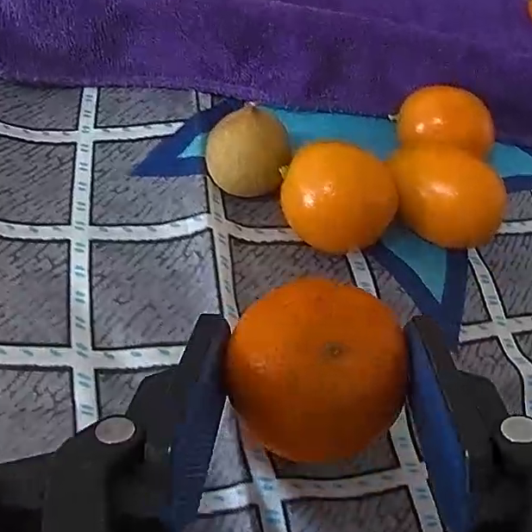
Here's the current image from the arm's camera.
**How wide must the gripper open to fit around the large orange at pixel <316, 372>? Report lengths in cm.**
3.7 centimeters

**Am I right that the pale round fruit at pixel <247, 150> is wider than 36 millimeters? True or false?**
false

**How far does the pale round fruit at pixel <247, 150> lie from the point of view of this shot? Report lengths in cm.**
15.1 centimeters

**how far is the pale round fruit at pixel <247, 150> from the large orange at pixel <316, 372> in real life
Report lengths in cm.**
7.4 centimeters

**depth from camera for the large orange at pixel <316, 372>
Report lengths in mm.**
97 millimeters

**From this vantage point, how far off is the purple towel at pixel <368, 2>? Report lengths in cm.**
24.9 centimeters

